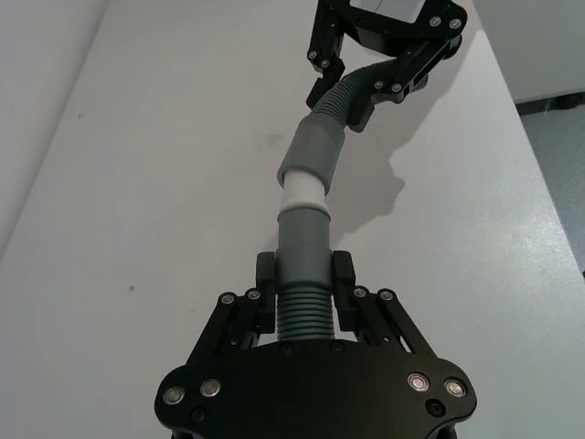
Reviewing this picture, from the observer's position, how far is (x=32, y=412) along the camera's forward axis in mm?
231

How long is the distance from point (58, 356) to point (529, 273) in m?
0.331

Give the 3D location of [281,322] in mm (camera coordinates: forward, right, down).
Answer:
(144, -4, 41)

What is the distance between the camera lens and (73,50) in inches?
20.32

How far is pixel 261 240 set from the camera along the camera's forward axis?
0.952ft

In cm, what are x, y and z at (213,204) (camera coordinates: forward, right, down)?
(32.0, -7.0, -1.5)

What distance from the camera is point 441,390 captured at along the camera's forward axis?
0.304 ft

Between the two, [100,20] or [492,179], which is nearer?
[492,179]

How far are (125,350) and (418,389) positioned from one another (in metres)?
0.218

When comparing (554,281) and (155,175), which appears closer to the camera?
(554,281)

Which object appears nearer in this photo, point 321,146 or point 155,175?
point 321,146

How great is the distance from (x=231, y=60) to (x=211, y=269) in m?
0.308

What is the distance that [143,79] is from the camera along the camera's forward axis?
472mm

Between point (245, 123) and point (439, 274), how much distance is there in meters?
0.248

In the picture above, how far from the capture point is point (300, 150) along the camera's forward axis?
0.179m

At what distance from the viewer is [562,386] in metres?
0.199

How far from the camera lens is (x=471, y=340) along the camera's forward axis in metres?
0.220
